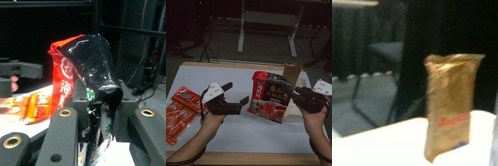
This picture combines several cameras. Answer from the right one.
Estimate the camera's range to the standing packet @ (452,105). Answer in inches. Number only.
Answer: 16.9
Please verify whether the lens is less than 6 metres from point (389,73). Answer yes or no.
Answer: Yes.
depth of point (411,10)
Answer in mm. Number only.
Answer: 1475
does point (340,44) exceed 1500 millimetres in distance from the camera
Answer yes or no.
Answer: Yes.
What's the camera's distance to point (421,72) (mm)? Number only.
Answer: 1578
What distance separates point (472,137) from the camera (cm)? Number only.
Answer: 48.6
